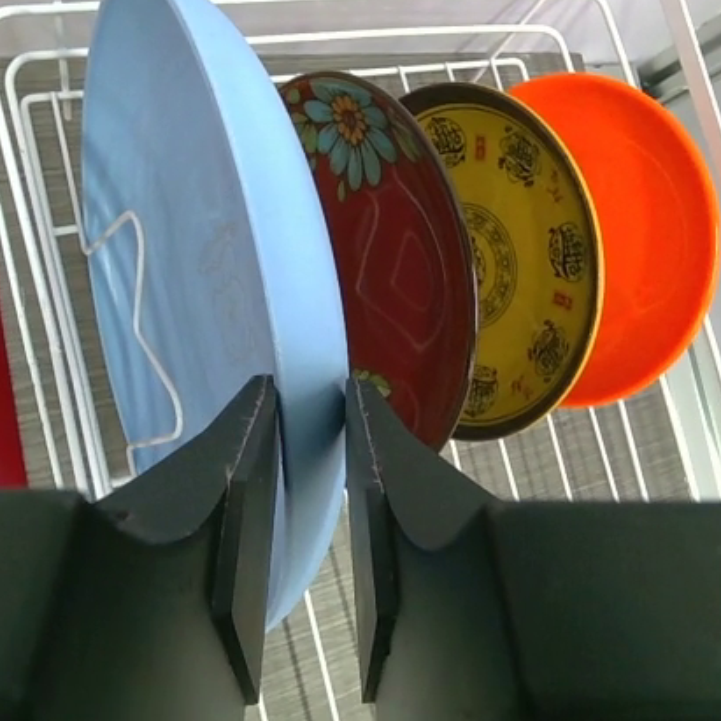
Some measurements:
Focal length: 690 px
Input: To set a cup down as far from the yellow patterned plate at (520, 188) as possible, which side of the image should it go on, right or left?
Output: left
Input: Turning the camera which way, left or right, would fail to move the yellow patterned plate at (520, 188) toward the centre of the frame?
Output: left
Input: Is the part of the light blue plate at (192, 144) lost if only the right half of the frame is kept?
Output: yes
